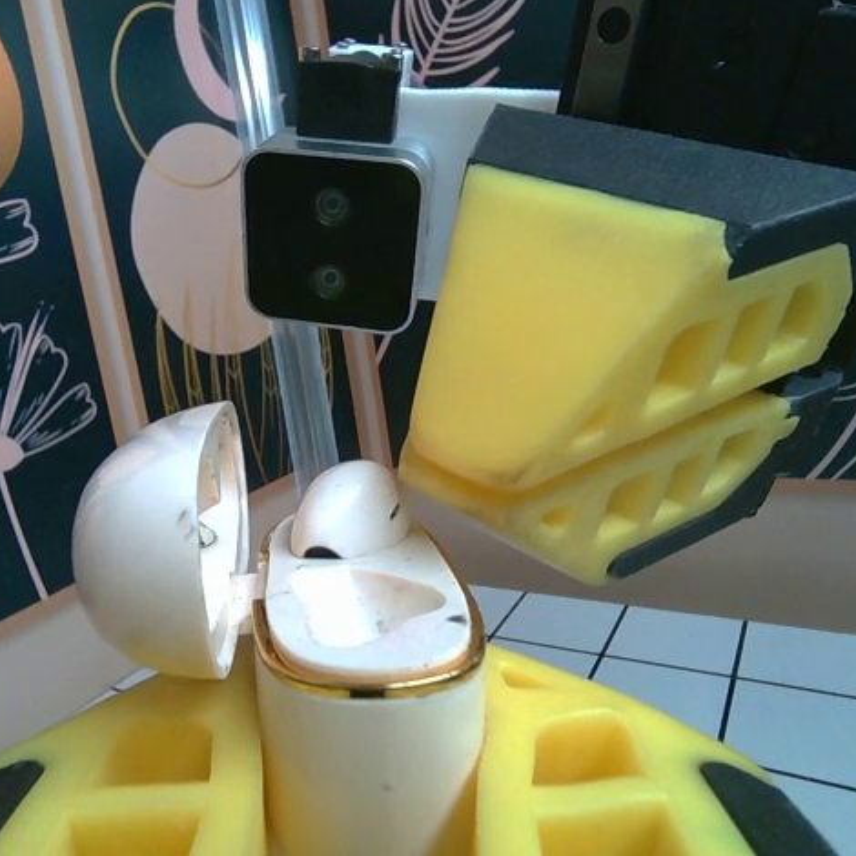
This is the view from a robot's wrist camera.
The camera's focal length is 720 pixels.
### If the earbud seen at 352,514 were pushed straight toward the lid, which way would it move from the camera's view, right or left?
left

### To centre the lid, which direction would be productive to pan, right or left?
left

